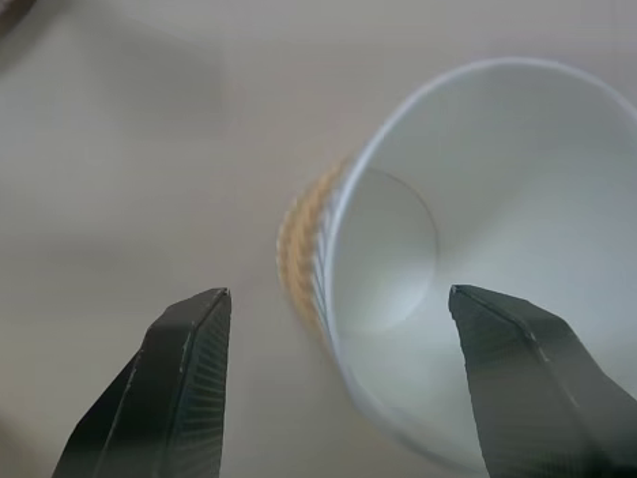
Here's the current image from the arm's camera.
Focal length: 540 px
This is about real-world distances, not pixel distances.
- Distance between point (208, 55) and point (38, 264) please
Round it. Answer in a sentence.
- The distance is about 8 cm.
- Distance between point (161, 437) and point (445, 275) please
Round it. Answer in a sentence.
- The distance is about 13 cm.
- Distance between point (396, 199) and point (95, 105) please
Round it. Answer in a sentence.
- The distance is about 10 cm.
- What distance is point (445, 275) from the camera at? Round it. Tell me briefly.
- Roughly 18 cm from the viewpoint.
- For my depth test, please say which of point (95, 105) and point (161, 437) is the farther object. Tell me briefly.
- Point (95, 105), by depth.
- What distance is point (208, 55) from the camera at? Round it. Tell me briefly.
- Depth: 17 cm.
- For this image, determine the depth of point (165, 244). Round it. Answer in a sentence.
- I'd say 16 cm.
